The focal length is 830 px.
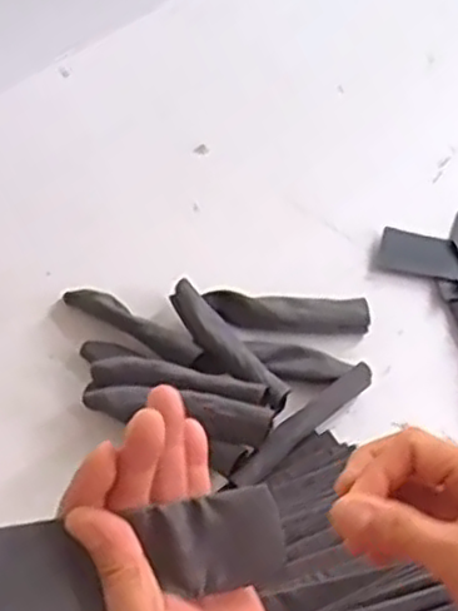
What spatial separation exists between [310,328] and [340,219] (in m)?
0.135

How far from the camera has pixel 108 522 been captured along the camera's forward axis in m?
0.326

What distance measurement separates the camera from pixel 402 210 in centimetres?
82.1

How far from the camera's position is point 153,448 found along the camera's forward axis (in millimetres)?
325

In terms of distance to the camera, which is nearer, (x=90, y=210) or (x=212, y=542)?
(x=212, y=542)

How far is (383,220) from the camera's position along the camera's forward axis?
811 millimetres

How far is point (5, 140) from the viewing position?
89.9 cm

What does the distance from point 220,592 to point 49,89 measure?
0.698 meters

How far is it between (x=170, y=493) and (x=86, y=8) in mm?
708

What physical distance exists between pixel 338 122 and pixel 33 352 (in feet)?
1.280

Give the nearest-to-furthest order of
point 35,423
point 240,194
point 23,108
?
point 35,423 → point 240,194 → point 23,108

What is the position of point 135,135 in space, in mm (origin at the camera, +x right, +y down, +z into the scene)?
(-98, -176, 890)

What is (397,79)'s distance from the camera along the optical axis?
2.985 feet

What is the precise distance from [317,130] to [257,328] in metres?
0.244

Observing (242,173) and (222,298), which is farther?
(242,173)

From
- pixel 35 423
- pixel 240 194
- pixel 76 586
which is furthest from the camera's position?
pixel 240 194

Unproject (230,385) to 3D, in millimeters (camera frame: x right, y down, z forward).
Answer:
(1, 64, 667)

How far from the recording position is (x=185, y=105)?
0.888 metres

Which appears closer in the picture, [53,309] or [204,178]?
[53,309]

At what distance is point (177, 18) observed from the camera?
916mm

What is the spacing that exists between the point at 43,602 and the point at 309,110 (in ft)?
2.165

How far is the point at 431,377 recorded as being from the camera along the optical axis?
73.0 cm

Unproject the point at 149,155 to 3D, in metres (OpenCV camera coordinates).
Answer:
(-0.081, -0.151, 0.866)
